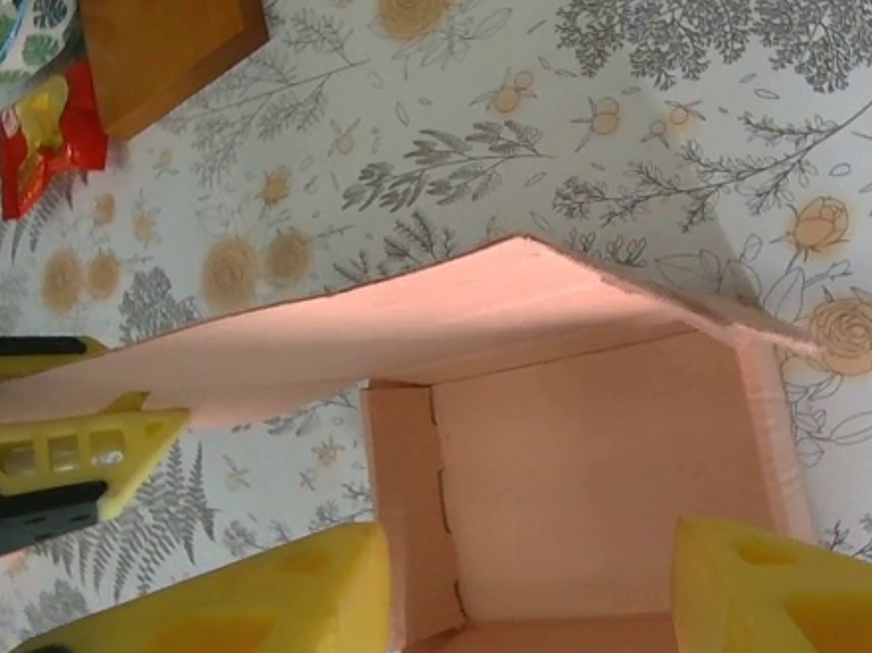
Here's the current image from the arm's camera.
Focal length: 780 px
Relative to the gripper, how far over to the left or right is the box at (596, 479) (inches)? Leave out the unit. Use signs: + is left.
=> -1.1
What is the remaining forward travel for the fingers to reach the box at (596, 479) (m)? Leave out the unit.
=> 0.163
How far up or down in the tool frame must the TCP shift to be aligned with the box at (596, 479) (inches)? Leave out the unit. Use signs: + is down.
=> 5.1
